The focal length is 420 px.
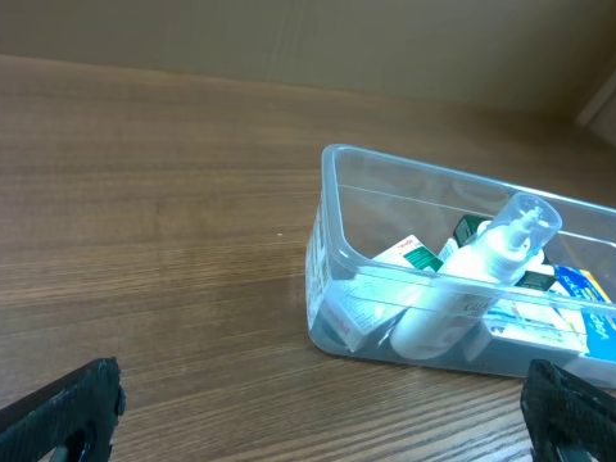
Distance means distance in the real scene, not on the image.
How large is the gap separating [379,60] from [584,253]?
17.53 inches

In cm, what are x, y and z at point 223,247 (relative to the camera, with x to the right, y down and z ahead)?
(-6.8, 1.3, 34.4)

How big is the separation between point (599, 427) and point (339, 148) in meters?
0.26

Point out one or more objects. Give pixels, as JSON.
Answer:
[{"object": "container", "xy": [326, 244]}]

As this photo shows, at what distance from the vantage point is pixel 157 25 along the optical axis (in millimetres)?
533

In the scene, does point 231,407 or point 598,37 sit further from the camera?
point 598,37

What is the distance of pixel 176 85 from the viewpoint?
1.805 feet

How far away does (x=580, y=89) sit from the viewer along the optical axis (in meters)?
0.91

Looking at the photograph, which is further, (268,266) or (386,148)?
(386,148)

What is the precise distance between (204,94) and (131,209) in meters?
0.26

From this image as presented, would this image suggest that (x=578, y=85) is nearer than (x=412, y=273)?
No

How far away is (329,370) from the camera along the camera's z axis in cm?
28.0

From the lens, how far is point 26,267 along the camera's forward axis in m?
0.28

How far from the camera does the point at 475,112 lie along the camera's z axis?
0.80 metres

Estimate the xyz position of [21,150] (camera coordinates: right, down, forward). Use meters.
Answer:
(-0.252, -0.071, 0.375)

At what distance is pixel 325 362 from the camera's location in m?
0.28

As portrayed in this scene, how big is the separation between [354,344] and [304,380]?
0.04m

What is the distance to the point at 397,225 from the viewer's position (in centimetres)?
36.0
